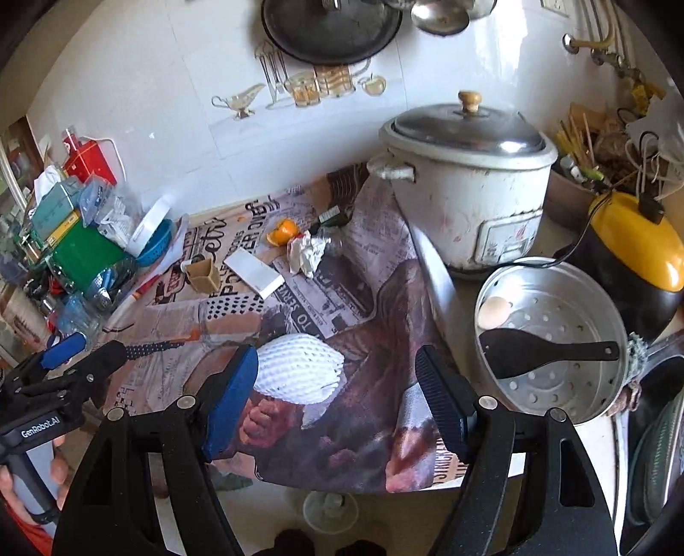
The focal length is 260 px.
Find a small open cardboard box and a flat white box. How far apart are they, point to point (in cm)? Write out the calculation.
Small open cardboard box: at (201, 274), depth ≈ 48.6 cm
Flat white box: at (255, 274), depth ≈ 45.0 cm
Difference in the image plane ≈ 12.8 cm
Depth difference = 48.6 - 45.0 = 3.6 cm
Distance = √(difference in the image plane² + depth difference²) = √(12.8² + 3.6²) = 13.3 cm
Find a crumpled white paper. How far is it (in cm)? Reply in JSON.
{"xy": [306, 255], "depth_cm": 38.7}
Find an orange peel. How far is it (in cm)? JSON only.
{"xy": [282, 231], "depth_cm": 48.3}
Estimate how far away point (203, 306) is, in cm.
45.0
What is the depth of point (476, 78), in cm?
34.4
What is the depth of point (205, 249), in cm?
58.6
